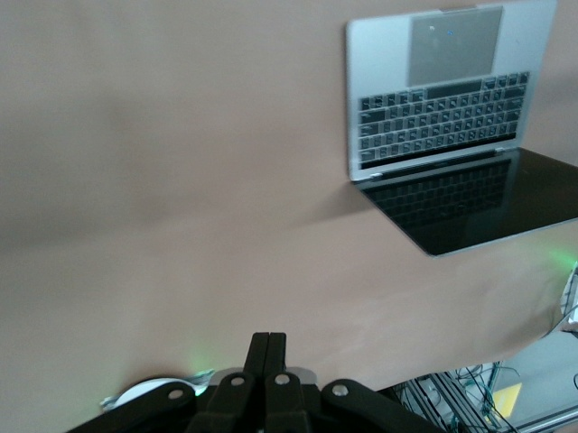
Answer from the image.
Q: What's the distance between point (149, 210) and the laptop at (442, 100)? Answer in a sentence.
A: Taking depth into account, point (149, 210) and the laptop at (442, 100) are 16.9in apart.
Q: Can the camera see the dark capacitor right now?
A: Nope.
